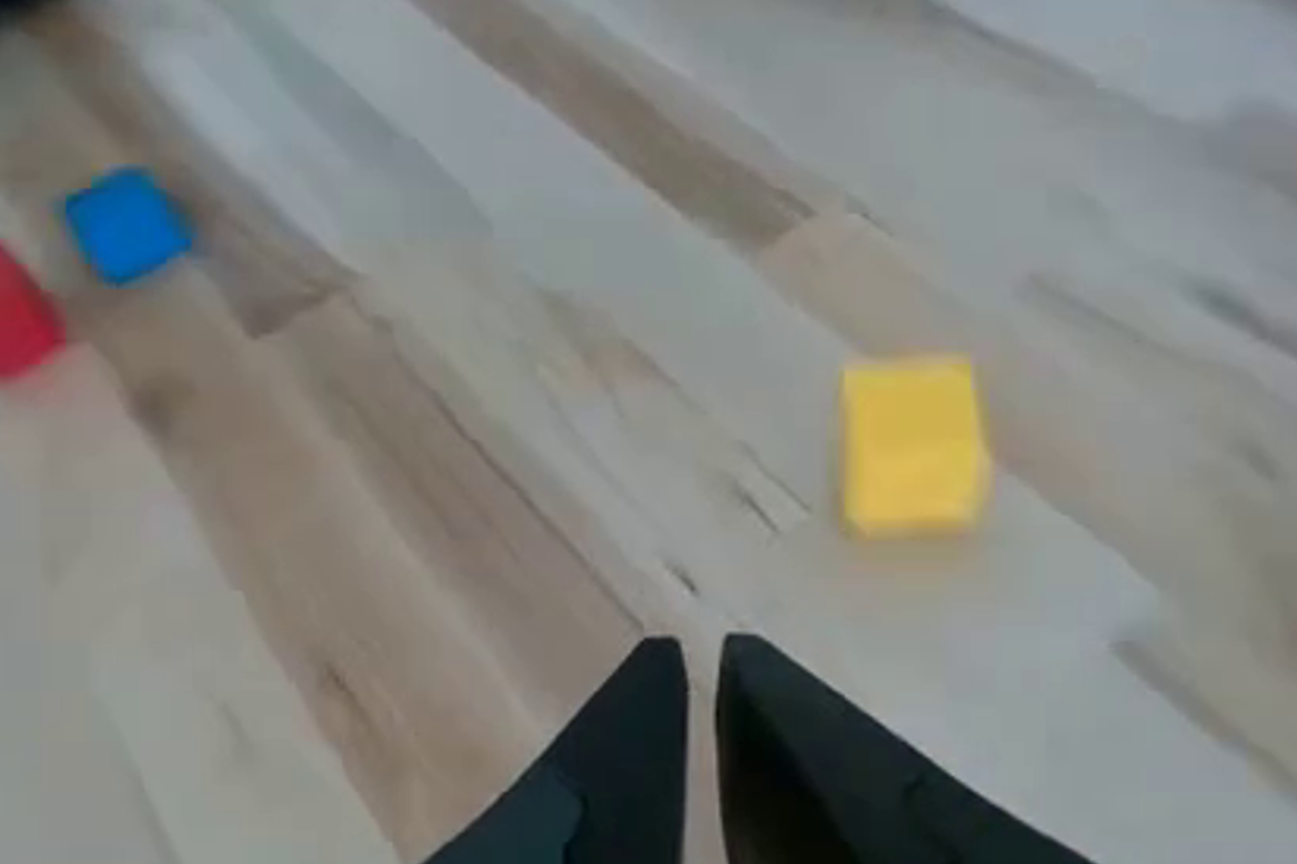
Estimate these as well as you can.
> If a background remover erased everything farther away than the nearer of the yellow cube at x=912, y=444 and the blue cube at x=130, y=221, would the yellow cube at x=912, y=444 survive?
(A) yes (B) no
(A)
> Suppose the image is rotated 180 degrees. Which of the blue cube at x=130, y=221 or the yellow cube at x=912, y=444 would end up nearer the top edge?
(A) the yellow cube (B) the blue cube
(A)
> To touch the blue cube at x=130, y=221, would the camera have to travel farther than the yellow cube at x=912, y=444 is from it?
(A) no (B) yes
(B)
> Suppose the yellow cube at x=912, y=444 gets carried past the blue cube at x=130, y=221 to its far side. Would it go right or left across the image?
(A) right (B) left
(B)
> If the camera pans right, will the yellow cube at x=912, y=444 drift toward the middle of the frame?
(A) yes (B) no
(A)
